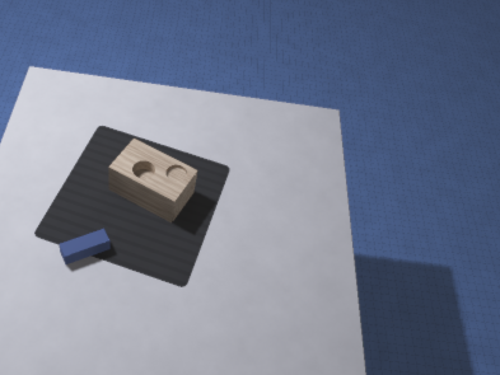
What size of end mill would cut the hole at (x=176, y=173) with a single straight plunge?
4cm
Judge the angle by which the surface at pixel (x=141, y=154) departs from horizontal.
1°
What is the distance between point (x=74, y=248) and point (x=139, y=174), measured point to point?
19cm
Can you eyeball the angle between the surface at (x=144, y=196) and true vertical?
0°
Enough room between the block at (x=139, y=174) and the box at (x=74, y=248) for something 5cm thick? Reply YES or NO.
YES
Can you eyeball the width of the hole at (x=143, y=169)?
4cm
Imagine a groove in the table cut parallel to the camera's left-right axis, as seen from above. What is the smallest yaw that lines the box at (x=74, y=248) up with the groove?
30°
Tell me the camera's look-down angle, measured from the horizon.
51°
